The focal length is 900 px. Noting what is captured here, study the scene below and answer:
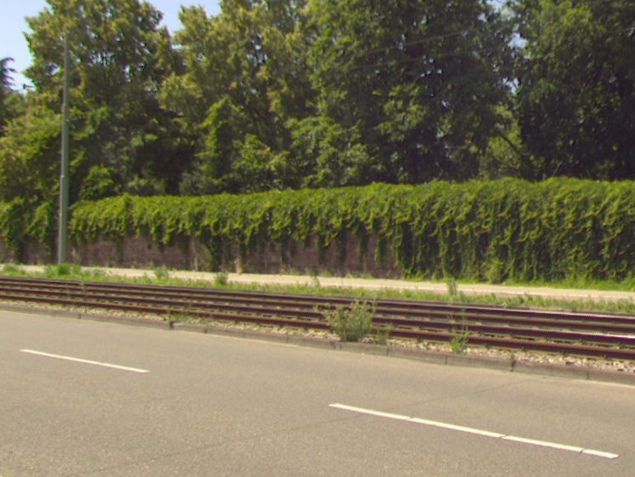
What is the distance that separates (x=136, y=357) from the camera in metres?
11.9

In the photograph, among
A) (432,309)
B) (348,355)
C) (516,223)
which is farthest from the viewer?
(516,223)

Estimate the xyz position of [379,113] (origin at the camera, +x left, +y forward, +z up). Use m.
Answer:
(-2.25, 32.47, 4.36)

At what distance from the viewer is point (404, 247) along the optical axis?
28092 millimetres

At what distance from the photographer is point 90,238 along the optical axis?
4224 cm

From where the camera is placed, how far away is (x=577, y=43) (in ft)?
99.6

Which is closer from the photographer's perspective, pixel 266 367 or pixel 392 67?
pixel 266 367

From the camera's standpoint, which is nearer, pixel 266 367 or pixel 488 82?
pixel 266 367

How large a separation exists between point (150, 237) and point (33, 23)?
55.4 feet

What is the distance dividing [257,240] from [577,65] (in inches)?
510

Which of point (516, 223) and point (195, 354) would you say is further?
point (516, 223)

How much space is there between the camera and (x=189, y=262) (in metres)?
36.9

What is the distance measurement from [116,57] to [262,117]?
8.22 m

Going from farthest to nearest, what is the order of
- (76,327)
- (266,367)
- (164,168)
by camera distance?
(164,168)
(76,327)
(266,367)

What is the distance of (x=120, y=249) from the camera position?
134 ft

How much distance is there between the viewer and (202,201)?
36.3 metres

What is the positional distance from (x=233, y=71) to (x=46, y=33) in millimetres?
10756

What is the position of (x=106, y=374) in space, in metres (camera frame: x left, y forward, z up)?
(2.30, 10.39, -1.46)

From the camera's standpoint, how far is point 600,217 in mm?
22812

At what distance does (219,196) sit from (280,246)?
680 centimetres

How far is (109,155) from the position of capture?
149ft

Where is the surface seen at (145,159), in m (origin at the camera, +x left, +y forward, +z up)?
(8.35, 45.92, 3.82)

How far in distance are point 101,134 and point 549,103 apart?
24.0 metres
